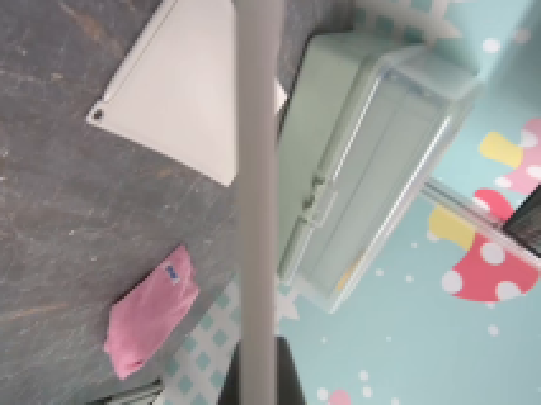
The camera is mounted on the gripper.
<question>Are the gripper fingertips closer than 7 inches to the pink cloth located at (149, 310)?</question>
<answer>No.</answer>
